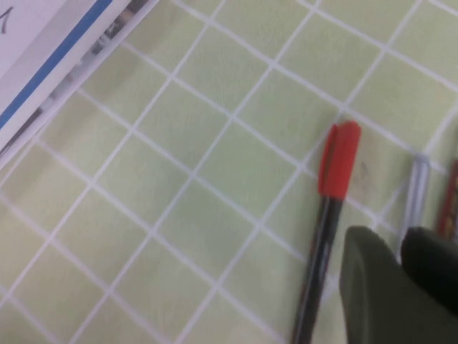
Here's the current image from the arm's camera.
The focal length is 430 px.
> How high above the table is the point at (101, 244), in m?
Around 0.000 m
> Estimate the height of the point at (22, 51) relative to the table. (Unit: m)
Around 0.036 m
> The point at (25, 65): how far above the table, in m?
Around 0.029 m
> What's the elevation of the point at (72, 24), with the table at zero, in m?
Around 0.024 m
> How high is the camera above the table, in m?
Around 0.240 m
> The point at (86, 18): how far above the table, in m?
Around 0.019 m
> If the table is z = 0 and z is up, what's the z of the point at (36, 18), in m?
Around 0.036 m
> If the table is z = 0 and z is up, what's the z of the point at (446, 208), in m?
Around 0.000 m
